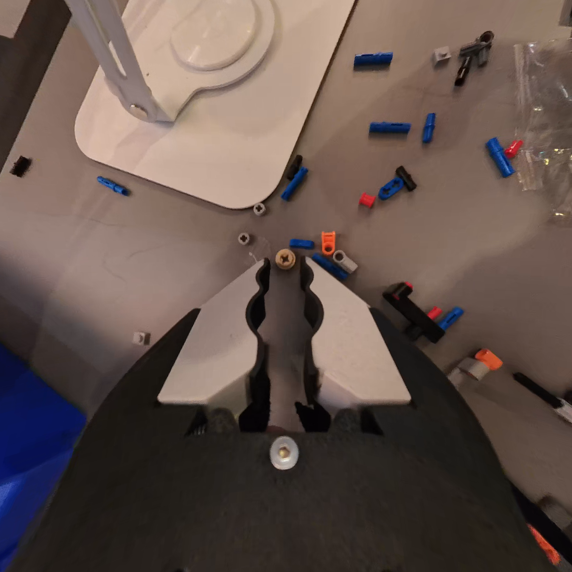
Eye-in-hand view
measured distance the light grey sleeve at (345,259) to the orange connector at (328,242) - 0.6 inches
true distance the blue pin at (301,243) to the small tan round gear at (285,259) - 0.6 inches
pixel (555,528) depth - 4.6 inches
the small tan round gear at (285,259) camera distance - 6.0 inches
camera range to pixel (391,125) - 5.9 inches
farther from camera (pixel (85,298) vs the blue pin at (301,243)) - pixel (85,298)
the orange connector at (328,242) distance to camera - 5.7 inches
